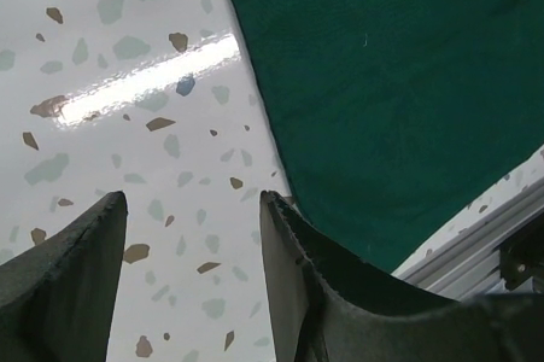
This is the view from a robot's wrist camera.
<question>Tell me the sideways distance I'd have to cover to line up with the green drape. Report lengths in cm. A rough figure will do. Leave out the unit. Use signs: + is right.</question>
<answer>17</answer>
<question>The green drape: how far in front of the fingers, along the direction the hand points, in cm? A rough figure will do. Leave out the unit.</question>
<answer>19</answer>
